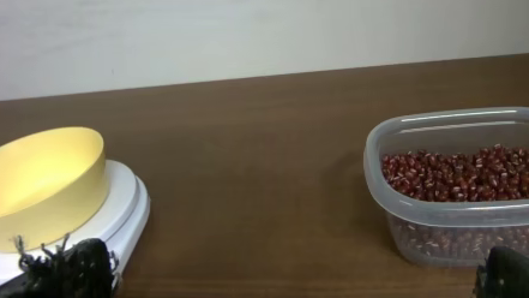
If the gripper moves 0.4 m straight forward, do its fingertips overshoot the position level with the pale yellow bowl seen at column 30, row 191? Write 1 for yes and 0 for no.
1
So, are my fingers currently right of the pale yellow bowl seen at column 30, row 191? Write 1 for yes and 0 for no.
1
